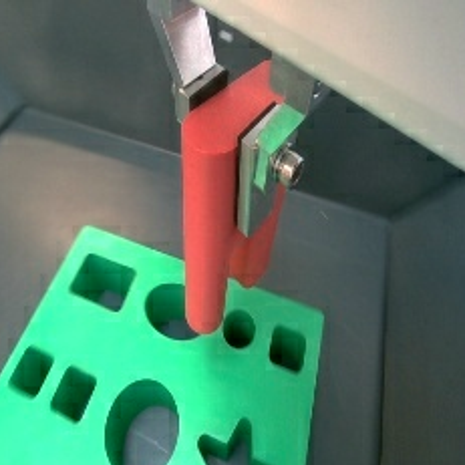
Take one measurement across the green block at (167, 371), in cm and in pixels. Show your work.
Real span ≈ 24.2 cm
Endpoints: (3, 371), (317, 371)
Span in the image = 317 − 3 = 314 px
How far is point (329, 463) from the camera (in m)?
0.25
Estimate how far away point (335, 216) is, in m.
0.37
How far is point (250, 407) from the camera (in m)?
0.23
